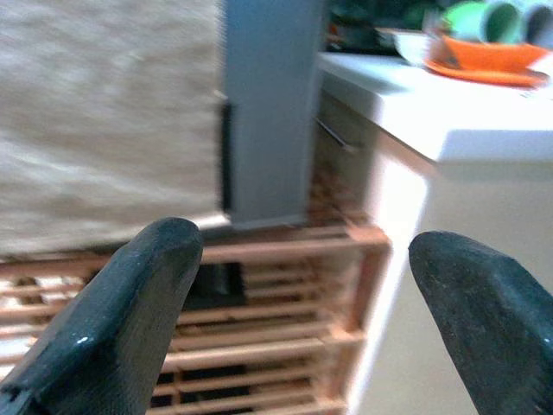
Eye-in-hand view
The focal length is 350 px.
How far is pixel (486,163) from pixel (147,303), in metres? 0.389 m.
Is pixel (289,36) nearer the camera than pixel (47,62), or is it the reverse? Pixel (47,62).
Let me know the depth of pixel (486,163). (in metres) 0.362 m.
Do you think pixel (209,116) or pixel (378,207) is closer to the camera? Pixel (209,116).
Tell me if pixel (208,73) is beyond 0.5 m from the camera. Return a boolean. False
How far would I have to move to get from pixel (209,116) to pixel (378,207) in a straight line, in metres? 0.243 m.
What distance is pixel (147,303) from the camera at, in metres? 0.068 m.
